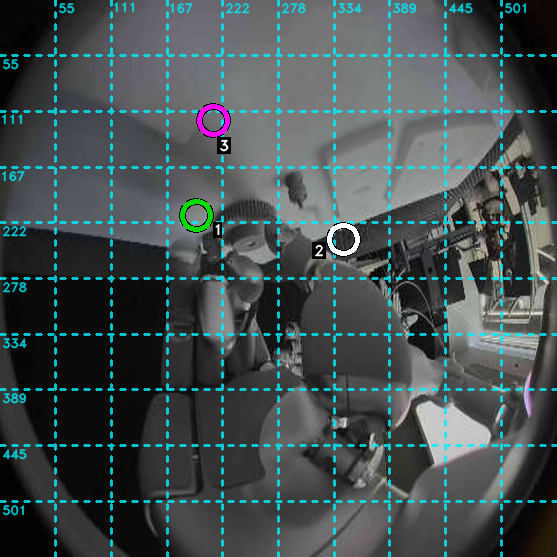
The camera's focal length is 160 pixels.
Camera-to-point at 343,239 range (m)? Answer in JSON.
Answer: {"answer_m": 0.304}
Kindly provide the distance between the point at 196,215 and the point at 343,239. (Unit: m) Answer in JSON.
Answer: {"answer_m": 0.282}
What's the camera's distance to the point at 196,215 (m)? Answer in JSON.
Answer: {"answer_m": 0.115}
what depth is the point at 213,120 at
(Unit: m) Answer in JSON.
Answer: {"answer_m": 0.053}
